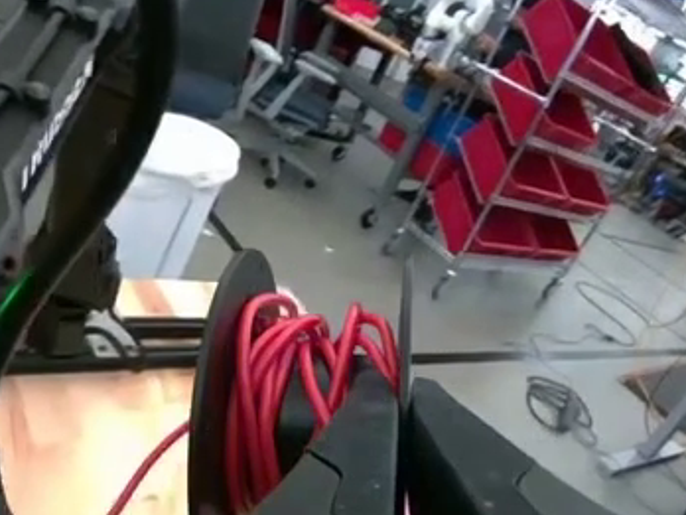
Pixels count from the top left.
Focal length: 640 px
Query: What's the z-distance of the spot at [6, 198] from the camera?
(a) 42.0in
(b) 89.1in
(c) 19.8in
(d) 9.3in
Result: (d) 9.3in
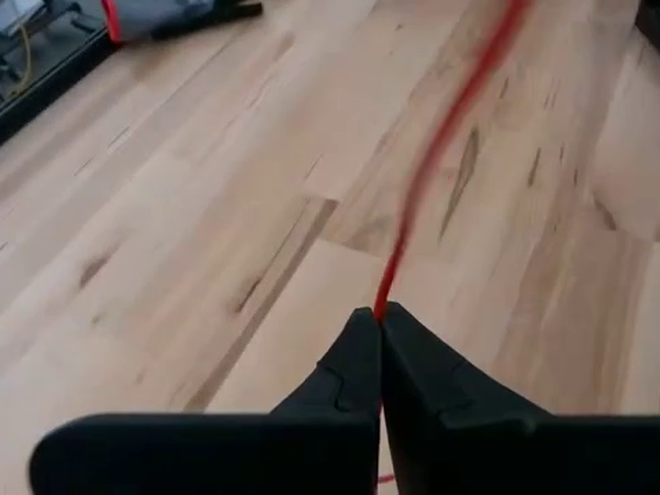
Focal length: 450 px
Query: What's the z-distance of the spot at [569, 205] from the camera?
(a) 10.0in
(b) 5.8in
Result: (a) 10.0in
